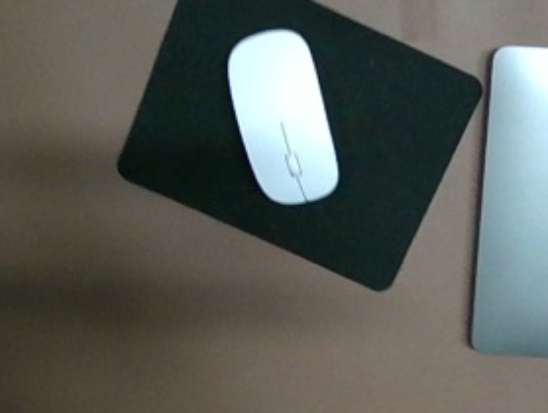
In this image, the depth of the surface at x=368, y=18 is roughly fifty centimetres.
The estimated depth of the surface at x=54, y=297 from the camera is fifty-eight centimetres.
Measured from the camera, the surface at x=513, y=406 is fifty-three centimetres away.
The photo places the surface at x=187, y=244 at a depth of fifty-five centimetres.
